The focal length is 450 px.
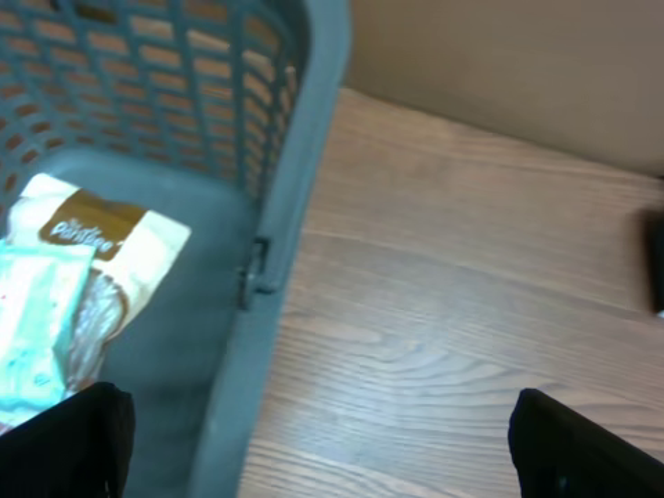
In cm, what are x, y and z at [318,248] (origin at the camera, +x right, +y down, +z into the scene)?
(-1.4, -0.1, 45.7)

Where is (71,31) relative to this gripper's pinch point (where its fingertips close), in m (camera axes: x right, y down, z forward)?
(-0.161, -0.172, 0.182)

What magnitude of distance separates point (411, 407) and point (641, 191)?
1.189ft

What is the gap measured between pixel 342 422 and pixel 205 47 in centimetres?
32.8

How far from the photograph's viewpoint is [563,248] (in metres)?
0.489

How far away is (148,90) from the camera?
31.9 centimetres

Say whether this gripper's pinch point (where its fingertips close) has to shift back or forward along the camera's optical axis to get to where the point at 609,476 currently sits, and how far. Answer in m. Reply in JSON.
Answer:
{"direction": "back", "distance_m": 0.029}

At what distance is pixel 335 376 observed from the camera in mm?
424

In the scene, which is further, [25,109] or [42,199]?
[42,199]

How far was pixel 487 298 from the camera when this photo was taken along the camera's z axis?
0.463 m

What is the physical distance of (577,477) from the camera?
0.075m

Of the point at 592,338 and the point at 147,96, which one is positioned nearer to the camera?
the point at 147,96

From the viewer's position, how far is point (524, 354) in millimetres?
452

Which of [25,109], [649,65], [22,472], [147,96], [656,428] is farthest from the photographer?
[656,428]

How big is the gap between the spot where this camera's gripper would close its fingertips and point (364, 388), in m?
0.345

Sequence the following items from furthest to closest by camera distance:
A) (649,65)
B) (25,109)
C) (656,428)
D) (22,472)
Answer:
(656,428) → (649,65) → (25,109) → (22,472)

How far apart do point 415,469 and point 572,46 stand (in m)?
0.401

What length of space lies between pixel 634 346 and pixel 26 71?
1.973 feet

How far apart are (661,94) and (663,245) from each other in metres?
0.154

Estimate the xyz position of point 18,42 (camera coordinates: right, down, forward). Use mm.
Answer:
(-213, -140, 295)

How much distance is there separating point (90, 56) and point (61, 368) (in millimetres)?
227

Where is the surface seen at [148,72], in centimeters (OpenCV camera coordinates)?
(-12.4, -11.9, 29.9)

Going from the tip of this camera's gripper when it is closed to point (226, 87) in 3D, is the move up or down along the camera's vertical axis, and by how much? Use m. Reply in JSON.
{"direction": "up", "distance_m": 0.141}

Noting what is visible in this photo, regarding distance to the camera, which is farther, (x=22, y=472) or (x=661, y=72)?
(x=661, y=72)

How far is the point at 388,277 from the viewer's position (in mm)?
456

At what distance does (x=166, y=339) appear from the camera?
0.392 meters

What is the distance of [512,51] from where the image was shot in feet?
1.373
